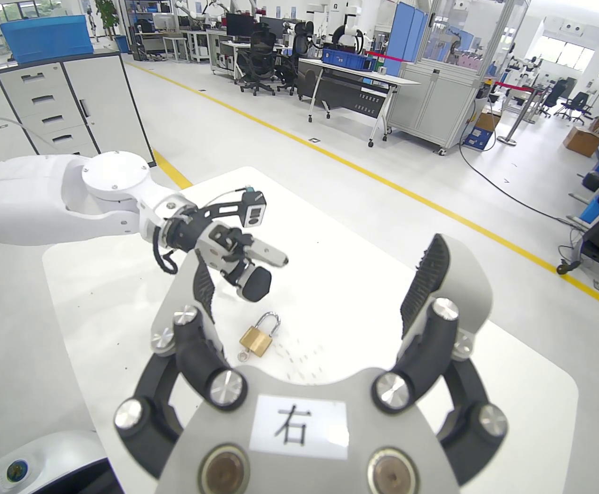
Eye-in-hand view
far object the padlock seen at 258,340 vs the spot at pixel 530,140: spot at pixel 530,140
